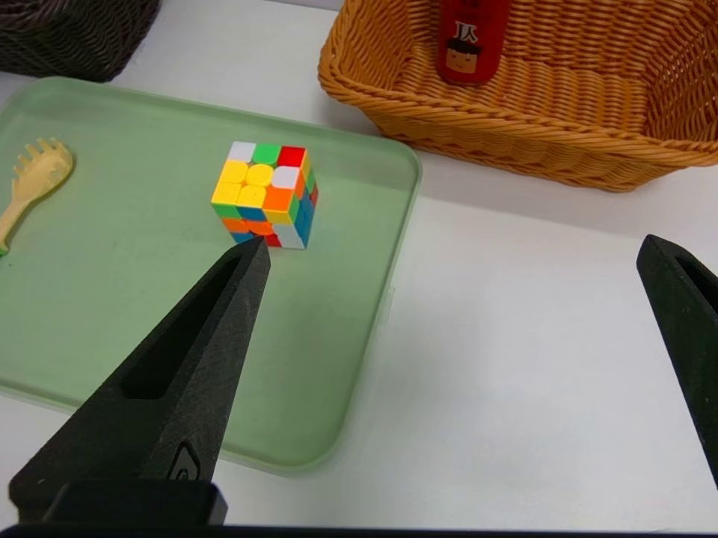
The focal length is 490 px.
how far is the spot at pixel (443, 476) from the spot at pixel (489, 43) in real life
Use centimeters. Estimated: 33.4 cm.
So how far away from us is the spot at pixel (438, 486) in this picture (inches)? Maybe 11.7 in.
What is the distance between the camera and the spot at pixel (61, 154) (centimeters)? Approximately 43.4 cm.
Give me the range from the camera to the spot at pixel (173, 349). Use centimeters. It's about 8.5 cm away.
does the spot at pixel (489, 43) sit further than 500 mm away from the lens No.
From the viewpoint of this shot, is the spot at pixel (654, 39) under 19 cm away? No.
